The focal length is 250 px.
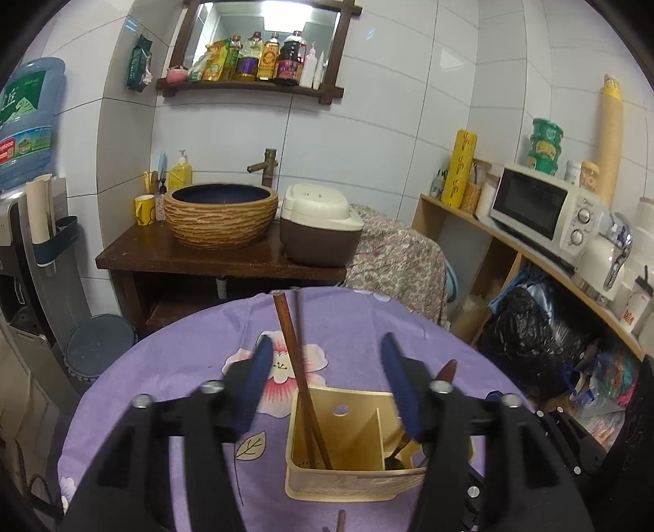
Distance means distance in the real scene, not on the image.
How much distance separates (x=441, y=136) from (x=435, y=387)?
1304 millimetres

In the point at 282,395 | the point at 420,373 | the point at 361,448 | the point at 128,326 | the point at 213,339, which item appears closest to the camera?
the point at 420,373

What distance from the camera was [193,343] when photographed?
359mm

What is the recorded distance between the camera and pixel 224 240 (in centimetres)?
65.0

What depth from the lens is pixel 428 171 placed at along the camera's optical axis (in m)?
1.10

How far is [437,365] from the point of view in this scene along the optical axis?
16.29 inches

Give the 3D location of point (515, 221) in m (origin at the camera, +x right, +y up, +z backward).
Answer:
(0.689, 0.195, -0.715)

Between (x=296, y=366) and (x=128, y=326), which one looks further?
(x=128, y=326)

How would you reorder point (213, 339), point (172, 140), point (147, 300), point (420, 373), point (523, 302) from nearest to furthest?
point (420, 373)
point (213, 339)
point (523, 302)
point (147, 300)
point (172, 140)

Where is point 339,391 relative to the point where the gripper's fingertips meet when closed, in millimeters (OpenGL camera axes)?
(10, -56, -49)

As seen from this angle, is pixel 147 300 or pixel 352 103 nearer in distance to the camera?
pixel 147 300

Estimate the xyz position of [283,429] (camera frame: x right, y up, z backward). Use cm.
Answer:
(-5.7, -19.8, -27.4)

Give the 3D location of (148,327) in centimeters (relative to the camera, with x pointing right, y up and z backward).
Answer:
(-62.0, -18.3, -69.4)

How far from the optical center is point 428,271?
792 millimetres

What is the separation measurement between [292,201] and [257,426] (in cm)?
51.0

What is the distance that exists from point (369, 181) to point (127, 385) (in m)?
1.12

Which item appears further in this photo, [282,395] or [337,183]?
[337,183]

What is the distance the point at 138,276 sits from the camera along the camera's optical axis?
0.63 m

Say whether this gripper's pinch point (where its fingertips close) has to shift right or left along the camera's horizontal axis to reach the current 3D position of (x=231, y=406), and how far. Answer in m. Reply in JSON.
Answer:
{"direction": "left", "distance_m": 0.031}

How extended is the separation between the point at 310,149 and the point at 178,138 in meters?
0.57

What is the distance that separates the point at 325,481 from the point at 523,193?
0.99 m

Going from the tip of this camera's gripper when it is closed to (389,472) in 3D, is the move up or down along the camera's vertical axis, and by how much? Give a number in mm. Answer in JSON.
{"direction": "down", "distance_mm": 95}

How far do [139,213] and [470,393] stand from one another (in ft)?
3.67

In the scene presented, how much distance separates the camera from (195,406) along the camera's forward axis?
2.53 inches

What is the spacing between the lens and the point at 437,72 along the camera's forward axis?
83.3 cm

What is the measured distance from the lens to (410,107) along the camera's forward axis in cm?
92.1

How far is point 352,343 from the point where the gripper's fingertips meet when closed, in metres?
0.32
